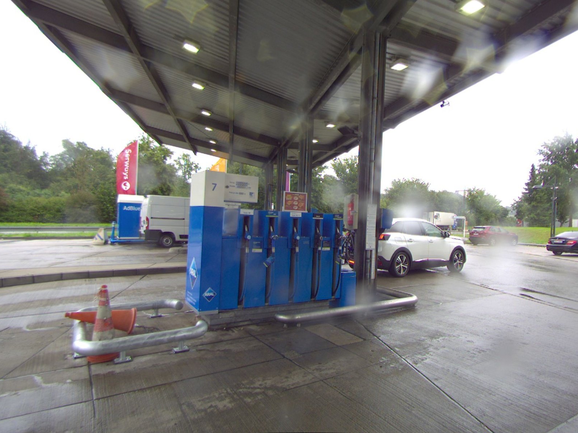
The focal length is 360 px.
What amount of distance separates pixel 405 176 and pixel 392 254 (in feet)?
238

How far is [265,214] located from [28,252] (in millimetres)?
12542

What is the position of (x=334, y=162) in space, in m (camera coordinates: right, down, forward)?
(8.33, -9.43, 64.33)

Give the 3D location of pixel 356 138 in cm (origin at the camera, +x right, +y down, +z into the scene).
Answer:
(122, -135, 630)

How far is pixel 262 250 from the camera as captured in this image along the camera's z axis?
508 cm

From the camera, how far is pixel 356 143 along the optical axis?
6.44m

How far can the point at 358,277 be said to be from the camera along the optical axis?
642 cm

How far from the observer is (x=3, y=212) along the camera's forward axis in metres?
36.8

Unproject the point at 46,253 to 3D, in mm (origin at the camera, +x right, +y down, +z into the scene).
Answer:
(-8507, 1261, 12926)

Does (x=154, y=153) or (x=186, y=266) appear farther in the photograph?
(x=154, y=153)

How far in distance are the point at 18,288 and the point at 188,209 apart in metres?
4.48

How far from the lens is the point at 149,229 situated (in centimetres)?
1709

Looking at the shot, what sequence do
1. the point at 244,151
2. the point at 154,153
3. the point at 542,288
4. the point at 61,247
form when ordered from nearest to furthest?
the point at 542,288, the point at 61,247, the point at 244,151, the point at 154,153

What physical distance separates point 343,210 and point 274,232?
4.96ft

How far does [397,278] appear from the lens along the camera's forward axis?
8.74 meters

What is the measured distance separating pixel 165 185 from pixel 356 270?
4024 cm

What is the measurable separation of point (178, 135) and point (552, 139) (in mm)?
50462

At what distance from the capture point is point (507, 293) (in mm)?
7120

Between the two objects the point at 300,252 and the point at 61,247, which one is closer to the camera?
the point at 300,252

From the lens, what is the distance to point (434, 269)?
34.7 feet

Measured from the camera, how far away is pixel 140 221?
19.4 metres

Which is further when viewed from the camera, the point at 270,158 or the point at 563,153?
the point at 563,153

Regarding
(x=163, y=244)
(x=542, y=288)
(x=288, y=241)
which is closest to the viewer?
(x=288, y=241)
